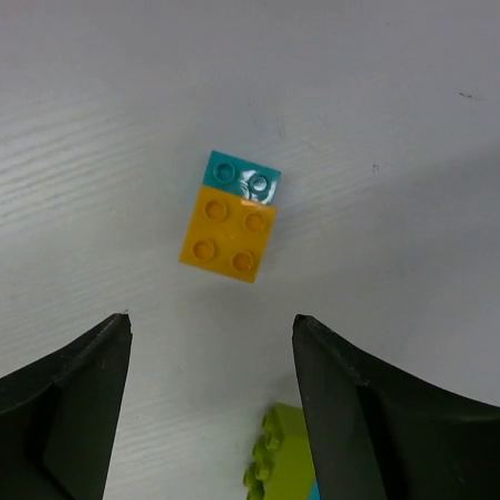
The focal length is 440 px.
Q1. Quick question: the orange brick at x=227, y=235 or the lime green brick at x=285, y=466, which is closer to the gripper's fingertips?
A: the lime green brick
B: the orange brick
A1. B

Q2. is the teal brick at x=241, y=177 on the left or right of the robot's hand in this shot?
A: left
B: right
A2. B

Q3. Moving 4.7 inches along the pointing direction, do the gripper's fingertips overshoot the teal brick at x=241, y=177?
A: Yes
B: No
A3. A

